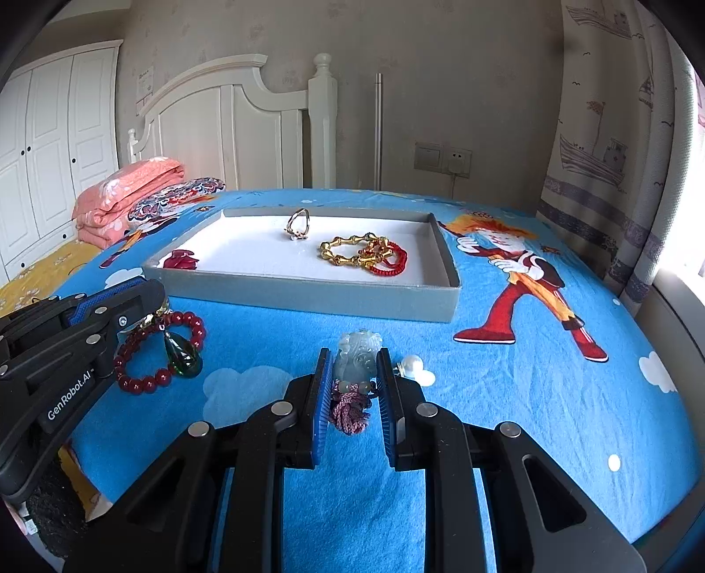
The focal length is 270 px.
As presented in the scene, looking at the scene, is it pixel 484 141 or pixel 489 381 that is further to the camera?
pixel 484 141

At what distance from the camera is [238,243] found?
0.31 meters

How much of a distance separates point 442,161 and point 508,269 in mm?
604

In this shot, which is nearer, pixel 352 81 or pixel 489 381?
pixel 489 381

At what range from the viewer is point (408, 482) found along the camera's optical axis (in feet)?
0.34

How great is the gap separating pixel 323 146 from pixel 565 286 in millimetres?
788

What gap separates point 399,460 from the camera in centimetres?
6.1

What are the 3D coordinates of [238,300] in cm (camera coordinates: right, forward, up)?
(-9.8, 21.4, -0.7)

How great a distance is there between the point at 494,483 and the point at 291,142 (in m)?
1.00

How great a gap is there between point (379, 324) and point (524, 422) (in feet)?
0.41

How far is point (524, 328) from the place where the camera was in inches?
7.61

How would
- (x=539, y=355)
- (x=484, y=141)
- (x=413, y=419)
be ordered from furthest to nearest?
1. (x=484, y=141)
2. (x=539, y=355)
3. (x=413, y=419)

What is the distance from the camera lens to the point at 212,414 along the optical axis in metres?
0.13

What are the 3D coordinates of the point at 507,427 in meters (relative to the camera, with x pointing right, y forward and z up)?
(0.043, 0.061, -0.038)

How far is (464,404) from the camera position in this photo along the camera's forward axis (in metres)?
0.14

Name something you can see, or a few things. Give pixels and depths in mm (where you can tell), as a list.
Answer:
- pearl earring [414, 368]: 154 mm
- red bead bracelet [159, 353]
- pale jade pendant [359, 355]: 123 mm

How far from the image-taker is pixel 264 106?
790 millimetres

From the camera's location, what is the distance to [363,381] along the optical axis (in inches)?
4.36
